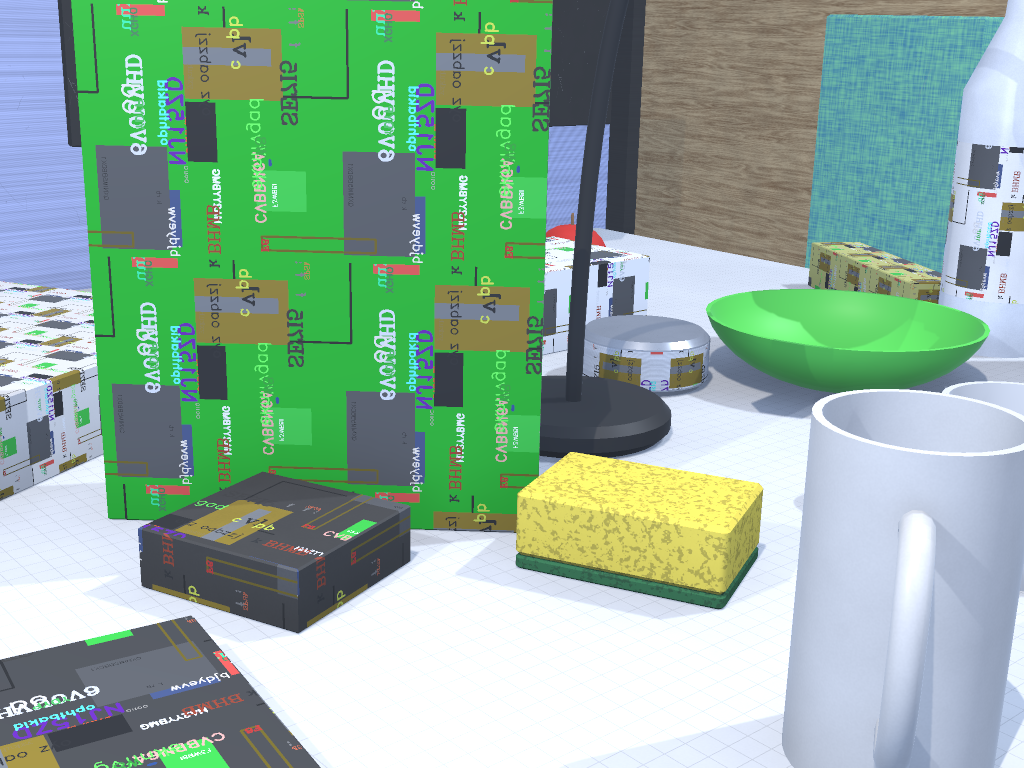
distant one of the mug seen at (x=859, y=579), the box seen at (x=275, y=549): the box
the bowl seen at (x=847, y=331) observed depth: 91.3cm
dist the sponge seen at (x=640, y=528) to the point at (x=736, y=99): 353.8cm
extra depth of the point at (x=13, y=173) over the sponge seen at (x=640, y=528): 49.5cm
additional distance the point at (x=799, y=247) beyond the point at (x=890, y=235): 160.9cm
farther item, the point at (x=736, y=99) vs the point at (x=804, y=507): the point at (x=736, y=99)
